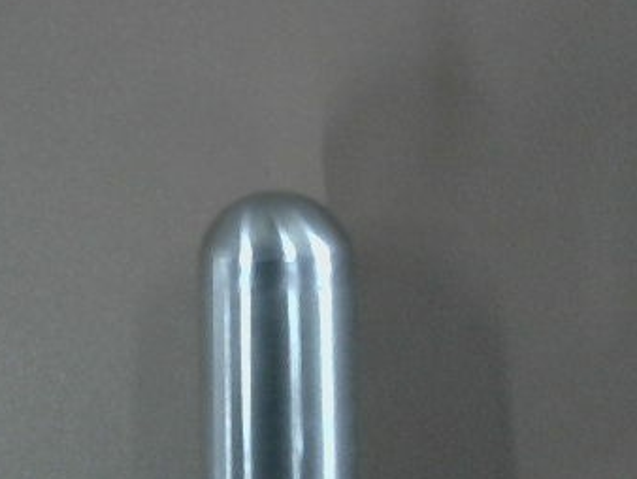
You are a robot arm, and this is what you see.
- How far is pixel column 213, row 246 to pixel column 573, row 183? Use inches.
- My estimate is 2.5 in.
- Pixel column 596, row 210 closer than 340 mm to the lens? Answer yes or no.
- yes
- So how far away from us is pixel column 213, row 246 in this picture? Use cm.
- Estimated at 15.0 cm.
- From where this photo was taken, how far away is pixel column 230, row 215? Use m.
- Estimated at 0.150 m.
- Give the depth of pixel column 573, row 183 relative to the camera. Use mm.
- Its depth is about 158 mm.
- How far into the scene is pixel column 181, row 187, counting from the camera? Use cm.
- Roughly 16.2 cm from the viewpoint.
